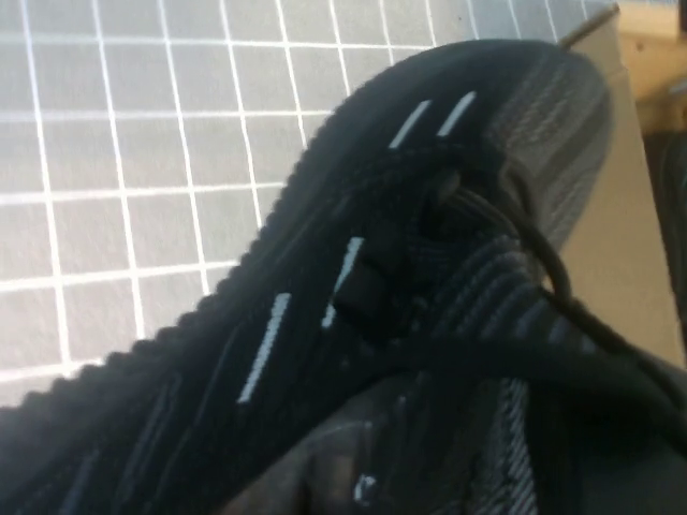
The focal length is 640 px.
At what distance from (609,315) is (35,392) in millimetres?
325

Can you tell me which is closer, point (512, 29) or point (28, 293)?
point (28, 293)

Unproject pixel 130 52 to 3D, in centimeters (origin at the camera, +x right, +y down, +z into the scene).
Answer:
(-12.3, -12.9, 39.4)

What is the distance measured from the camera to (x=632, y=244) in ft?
1.217

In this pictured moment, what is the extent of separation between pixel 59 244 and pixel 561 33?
1.387ft

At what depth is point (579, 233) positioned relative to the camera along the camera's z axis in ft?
1.338

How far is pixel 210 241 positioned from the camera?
0.389m

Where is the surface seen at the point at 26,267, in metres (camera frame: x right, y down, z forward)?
(-0.164, 0.001, 0.347)

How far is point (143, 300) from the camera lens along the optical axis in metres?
0.368

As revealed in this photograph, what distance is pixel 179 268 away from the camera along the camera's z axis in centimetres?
37.9

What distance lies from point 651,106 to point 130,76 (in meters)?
0.378

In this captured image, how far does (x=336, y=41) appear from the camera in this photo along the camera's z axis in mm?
451

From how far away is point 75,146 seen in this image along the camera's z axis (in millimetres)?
370

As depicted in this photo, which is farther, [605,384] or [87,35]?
[87,35]

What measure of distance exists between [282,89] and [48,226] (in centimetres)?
17.1

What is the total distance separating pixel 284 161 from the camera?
1.374 ft

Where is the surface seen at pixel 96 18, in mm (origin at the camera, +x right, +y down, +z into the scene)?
(-142, -147, 390)

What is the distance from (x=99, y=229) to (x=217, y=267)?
0.228 ft

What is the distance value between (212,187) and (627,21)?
0.881 feet

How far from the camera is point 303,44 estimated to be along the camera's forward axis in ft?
1.447

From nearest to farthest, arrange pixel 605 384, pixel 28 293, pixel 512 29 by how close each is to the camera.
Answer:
pixel 605 384 < pixel 28 293 < pixel 512 29

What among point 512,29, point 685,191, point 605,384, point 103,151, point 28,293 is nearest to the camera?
point 605,384

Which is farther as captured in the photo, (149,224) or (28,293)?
(149,224)
